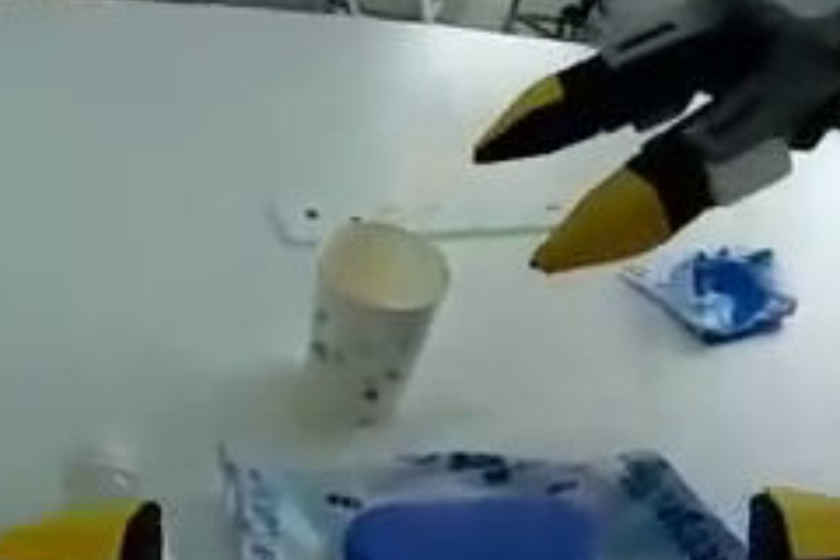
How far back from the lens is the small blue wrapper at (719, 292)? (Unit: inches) about 22.1 inches
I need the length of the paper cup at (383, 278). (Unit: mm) about 105 millimeters
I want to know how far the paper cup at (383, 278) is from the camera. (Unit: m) about 0.380 meters
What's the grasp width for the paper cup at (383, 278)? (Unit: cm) about 5.6 centimeters
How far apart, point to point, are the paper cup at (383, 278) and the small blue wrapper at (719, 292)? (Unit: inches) about 12.2 inches
